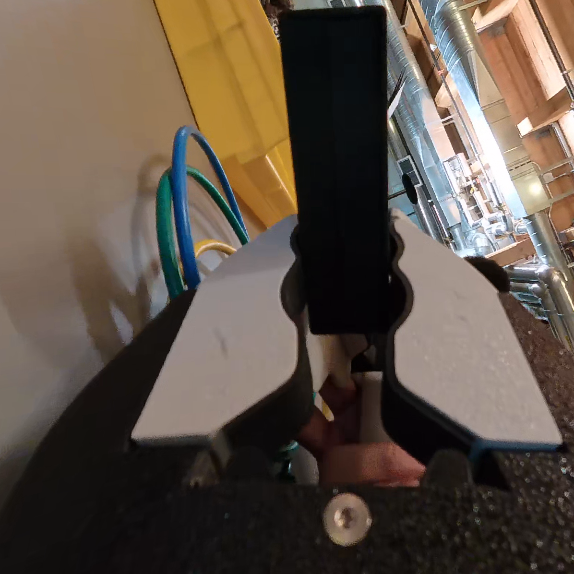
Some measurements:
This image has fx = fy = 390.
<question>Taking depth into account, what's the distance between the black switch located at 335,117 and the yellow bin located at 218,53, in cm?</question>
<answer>35.5 centimeters or so.</answer>
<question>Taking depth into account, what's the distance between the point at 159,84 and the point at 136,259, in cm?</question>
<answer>20.9 centimeters or so.</answer>
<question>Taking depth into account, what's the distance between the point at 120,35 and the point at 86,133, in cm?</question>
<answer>14.4 centimeters or so.</answer>
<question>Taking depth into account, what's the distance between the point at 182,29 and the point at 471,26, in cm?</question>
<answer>414.2 centimeters or so.</answer>
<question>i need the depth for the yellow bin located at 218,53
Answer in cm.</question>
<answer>Estimated at 38.0 centimeters.</answer>
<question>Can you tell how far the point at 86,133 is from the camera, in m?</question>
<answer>Estimated at 0.172 meters.</answer>
